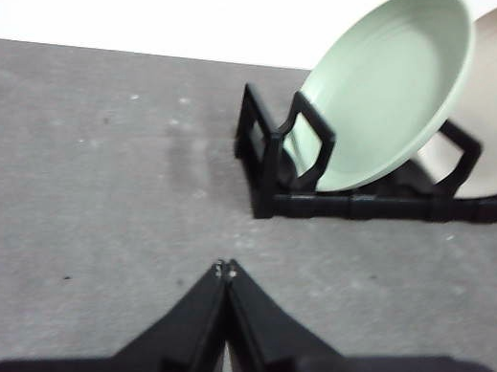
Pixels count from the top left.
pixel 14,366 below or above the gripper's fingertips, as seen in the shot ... Below
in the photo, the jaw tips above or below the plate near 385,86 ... Below
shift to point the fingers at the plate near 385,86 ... Right by 14.7 centimeters, up by 1.8 centimeters
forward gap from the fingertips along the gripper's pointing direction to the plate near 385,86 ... 29.3 centimeters
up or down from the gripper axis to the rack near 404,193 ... Down
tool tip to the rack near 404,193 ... 32.9 centimeters
